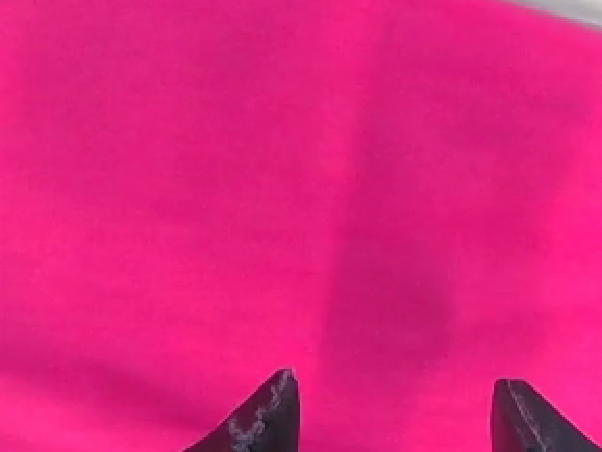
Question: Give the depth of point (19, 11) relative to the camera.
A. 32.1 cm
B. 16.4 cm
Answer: B

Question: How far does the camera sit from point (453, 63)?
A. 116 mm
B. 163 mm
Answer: B

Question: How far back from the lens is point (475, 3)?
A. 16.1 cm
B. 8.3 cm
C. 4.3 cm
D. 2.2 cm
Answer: A

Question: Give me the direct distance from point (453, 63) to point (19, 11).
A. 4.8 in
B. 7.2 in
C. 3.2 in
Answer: C

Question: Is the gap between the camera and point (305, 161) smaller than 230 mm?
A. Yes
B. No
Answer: A

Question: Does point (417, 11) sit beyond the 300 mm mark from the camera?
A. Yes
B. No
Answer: B

